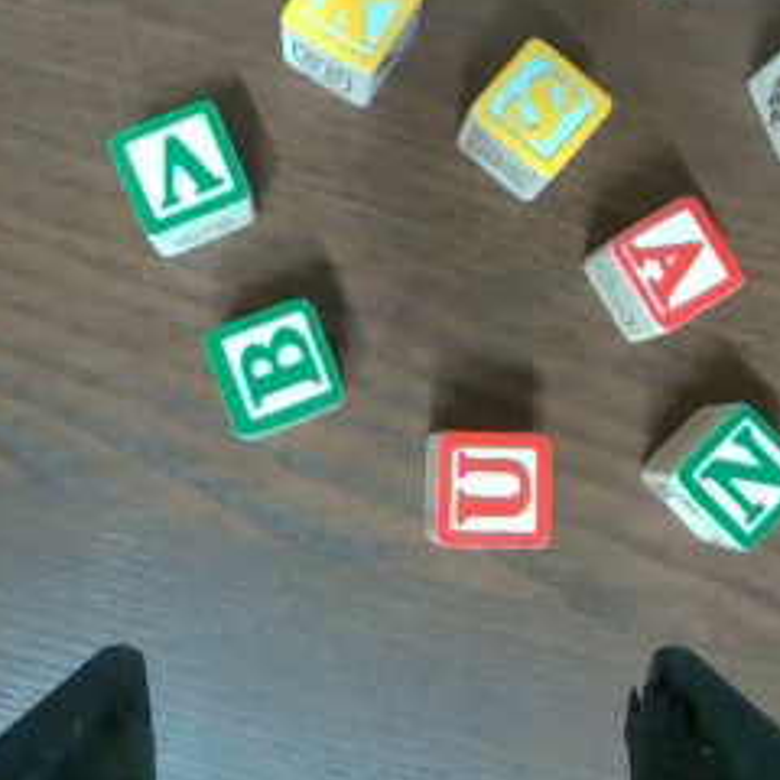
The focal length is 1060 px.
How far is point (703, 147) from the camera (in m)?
0.33
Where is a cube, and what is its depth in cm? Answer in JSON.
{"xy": [352, 14], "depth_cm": 29.1}
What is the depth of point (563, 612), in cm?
30.8
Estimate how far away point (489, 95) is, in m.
0.29
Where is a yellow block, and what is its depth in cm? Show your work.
Location: (541, 108)
Opposite edges: (500, 72), (584, 144)
Apparent size = √((584 − 500)² + (144 − 72)²) = 111 px
Real size ≈ 3.1 cm
Depth = focal length × real size / apparent size = 1060 × 3.1 / 111 = 29.6 cm
